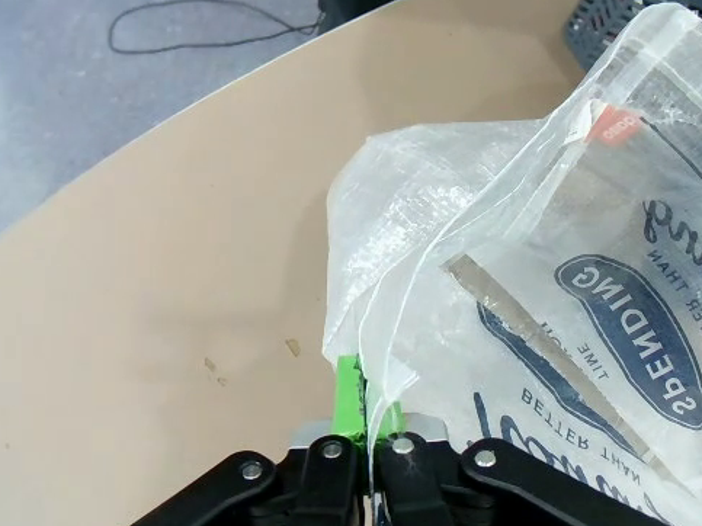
**Please verify whether the lens is less than 60 cm from the spot at <226, 180>. Return a boolean.**
True

**Tell me which of the spot at <12, 348> and the spot at <234, 64> sits nearer to the lens.**
Between the spot at <234, 64> and the spot at <12, 348>, the nearer to the camera turns out to be the spot at <12, 348>.

**how far away is the spot at <57, 407> from the camera in this shot**
In camera coordinates, the spot at <57, 407> has a depth of 34.5 cm.

**Camera-to-spot at <281, 70> range?**
Looking through the camera, the spot at <281, 70> is about 37.9 cm away.

**How far do you reckon the spot at <57, 407> is from the spot at <185, 208>?**
In the real scene, the spot at <57, 407> and the spot at <185, 208> are separated by 18.0 cm, point to point.

**Tell me how far it is between the spot at <366, 83> and the spot at <226, 180>.**
Going straight from the spot at <366, 83> to the spot at <226, 180> covers 12.7 cm.

**Report the depth value at the spot at <185, 208>.**
The estimated depth of the spot at <185, 208> from the camera is 36.5 cm.

